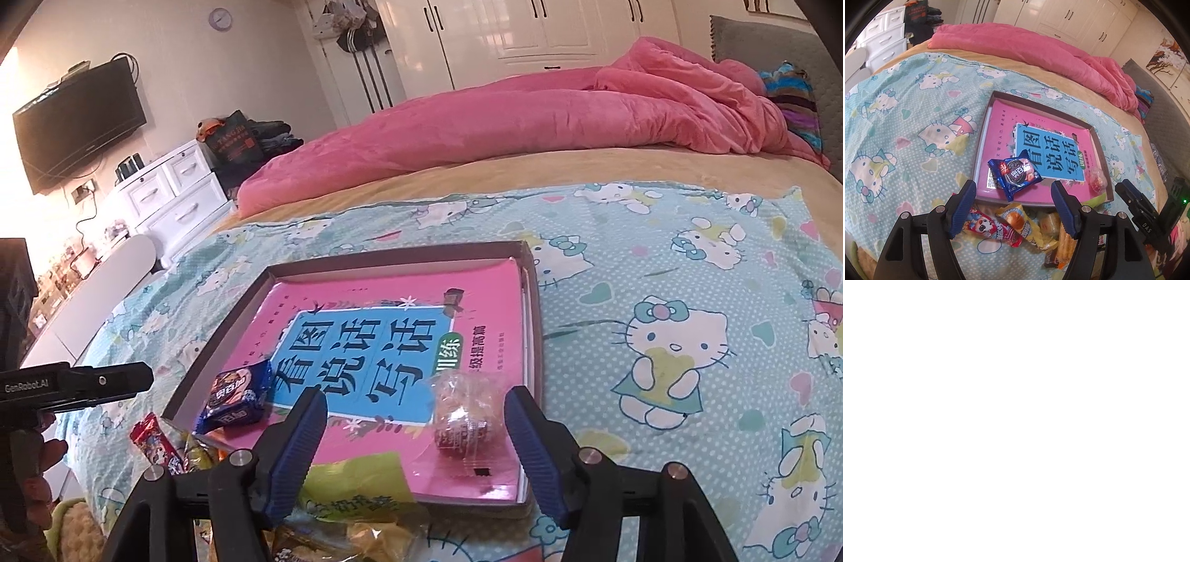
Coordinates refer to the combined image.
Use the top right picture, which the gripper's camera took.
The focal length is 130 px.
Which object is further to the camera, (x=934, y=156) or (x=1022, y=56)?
(x=1022, y=56)

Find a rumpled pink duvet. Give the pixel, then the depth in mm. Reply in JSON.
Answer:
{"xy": [1039, 49], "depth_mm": 484}

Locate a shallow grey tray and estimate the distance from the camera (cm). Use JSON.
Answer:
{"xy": [1102, 160], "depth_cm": 29.4}

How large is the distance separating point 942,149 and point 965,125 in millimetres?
61

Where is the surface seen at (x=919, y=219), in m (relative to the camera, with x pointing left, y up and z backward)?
(0.064, -0.048, -0.062)

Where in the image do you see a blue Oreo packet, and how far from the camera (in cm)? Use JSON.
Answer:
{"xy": [1015, 174], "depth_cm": 19.2}

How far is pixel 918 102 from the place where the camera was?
22.1cm

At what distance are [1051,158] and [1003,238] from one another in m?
0.175

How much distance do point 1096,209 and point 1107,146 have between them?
0.222 m

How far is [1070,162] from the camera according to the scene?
0.907 ft

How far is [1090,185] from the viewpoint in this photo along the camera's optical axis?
0.260 meters

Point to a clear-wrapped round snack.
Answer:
(1098, 180)

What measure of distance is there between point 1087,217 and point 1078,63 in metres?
0.773

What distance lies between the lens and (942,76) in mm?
288

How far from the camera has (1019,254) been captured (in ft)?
0.503

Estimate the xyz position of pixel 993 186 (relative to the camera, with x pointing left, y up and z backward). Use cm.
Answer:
(3.2, -6.0, -19.5)

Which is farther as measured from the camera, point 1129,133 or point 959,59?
point 1129,133

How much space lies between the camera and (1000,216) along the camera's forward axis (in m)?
0.172

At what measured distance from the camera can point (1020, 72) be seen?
1.368 feet

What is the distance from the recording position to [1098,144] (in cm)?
31.8
